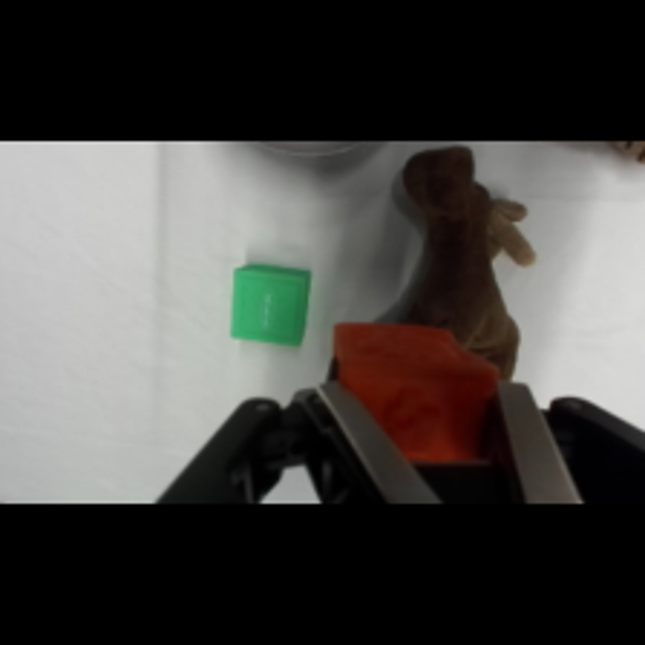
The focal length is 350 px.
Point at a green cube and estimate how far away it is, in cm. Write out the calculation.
Position in the image: (272, 303)
Edges: (265, 341), (273, 266)
Size in the image = √((273 - 265)² + (341 - 266)²) = 75 px
Real size ≈ 5.7 cm
Distance from the camera = focal length × real size / size in the image = 350 × 5.7 / 75 = 26.6 cm
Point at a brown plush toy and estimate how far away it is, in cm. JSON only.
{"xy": [465, 246], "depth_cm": 24.9}
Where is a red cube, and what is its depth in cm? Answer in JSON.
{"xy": [416, 390], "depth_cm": 11.2}
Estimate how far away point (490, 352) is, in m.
0.275
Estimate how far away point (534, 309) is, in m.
0.308
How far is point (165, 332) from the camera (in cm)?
32.2
